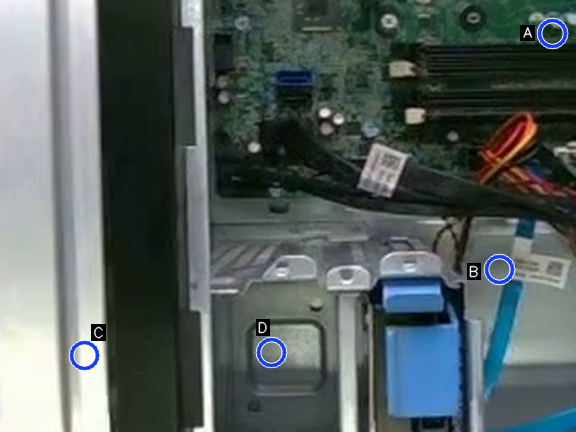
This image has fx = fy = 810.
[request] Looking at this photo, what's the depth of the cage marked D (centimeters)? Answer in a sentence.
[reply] The depth of the cage marked D is 38.8 centimeters.
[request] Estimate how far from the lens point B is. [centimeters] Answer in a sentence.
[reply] The distance from the camera to point B is 36.2 centimeters.
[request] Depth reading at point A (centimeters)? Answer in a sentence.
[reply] Seen from the camera, point A lies at a depth of 35.5 centimeters.
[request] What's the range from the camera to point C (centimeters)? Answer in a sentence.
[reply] Relative to the camera, point C sits at a depth of 40.1 centimeters.
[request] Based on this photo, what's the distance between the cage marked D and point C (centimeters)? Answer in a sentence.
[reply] The actual distance between the cage marked D and point C is close to 9.1 centimeters.
